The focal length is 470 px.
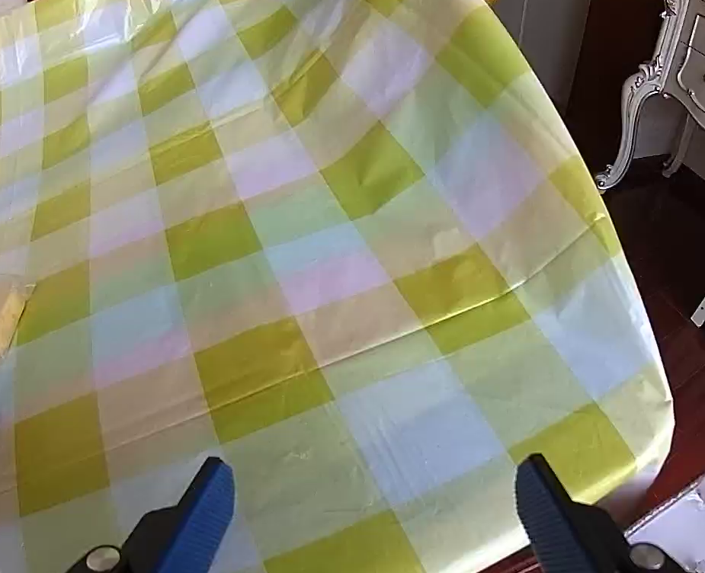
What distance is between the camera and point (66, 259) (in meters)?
0.288

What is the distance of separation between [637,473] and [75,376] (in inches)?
11.65

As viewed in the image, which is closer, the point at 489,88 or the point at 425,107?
the point at 489,88

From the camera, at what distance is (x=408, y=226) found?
11.11 inches

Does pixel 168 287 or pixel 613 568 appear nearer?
pixel 613 568

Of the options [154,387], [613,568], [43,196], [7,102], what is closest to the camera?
[613,568]

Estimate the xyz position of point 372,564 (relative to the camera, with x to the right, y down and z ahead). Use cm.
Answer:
(0.7, 10.6, 15.6)

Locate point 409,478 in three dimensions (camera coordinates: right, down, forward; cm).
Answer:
(2.3, 7.9, 18.2)

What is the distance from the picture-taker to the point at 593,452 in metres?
0.185

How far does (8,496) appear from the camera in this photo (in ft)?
0.558

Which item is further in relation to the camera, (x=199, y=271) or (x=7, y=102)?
(x=7, y=102)

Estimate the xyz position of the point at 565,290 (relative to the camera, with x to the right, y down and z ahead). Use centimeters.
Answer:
(11.3, 0.0, 23.3)

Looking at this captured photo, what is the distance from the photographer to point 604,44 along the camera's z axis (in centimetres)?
123.1

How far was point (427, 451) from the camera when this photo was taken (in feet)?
0.622

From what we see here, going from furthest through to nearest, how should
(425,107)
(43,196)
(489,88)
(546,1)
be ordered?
(546,1) > (43,196) > (425,107) > (489,88)

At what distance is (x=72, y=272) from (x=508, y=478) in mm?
290

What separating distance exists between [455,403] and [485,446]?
0.025m

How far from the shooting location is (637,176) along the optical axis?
58.09 inches

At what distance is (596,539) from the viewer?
6.9cm

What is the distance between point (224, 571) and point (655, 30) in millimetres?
1549

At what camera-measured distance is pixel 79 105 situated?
1.357ft

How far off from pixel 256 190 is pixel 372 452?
0.202 metres

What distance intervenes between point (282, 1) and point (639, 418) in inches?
18.56
